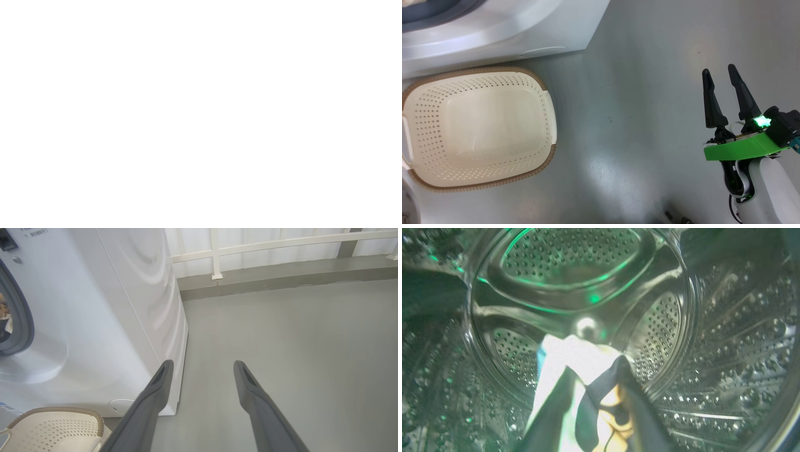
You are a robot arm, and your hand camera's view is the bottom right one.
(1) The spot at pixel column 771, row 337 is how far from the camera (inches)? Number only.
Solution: 9.1
